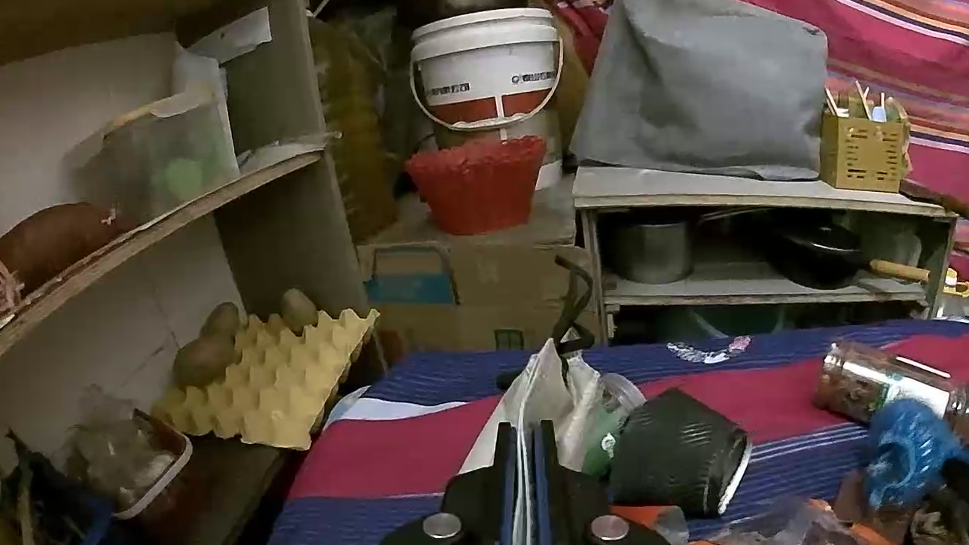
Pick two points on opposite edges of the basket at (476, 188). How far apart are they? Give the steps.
Actual size ≈ 18.6 cm
Opposite edges: (422, 198), (538, 174)
Size in the image = √((538 - 422)² + (198 - 174)²) = 118 px
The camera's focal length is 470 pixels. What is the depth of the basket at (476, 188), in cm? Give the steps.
Depth = focal length × actual size / size in the image = 470 × 18.6 / 118 = 74.1 cm
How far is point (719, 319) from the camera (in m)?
0.864
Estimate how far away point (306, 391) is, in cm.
53.5
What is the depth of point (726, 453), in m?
0.242
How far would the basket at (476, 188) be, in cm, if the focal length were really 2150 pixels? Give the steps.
Depth = focal length × actual size / size in the image = 2150 × 18.6 / 118 = 338.9 cm
